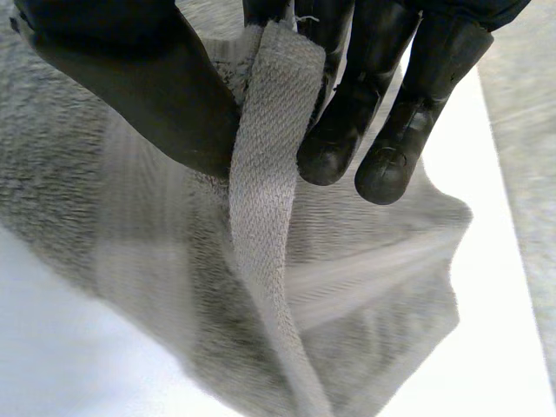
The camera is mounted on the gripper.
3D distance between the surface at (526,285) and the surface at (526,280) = 0.8 centimetres
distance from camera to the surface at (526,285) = 50.9 centimetres
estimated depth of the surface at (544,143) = 51.9 centimetres
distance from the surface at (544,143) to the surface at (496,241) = 18.5 centimetres
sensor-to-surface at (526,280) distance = 51.3 centimetres
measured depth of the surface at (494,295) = 42.3 centimetres
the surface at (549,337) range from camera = 48.6 centimetres
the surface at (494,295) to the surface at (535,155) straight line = 25.1 centimetres
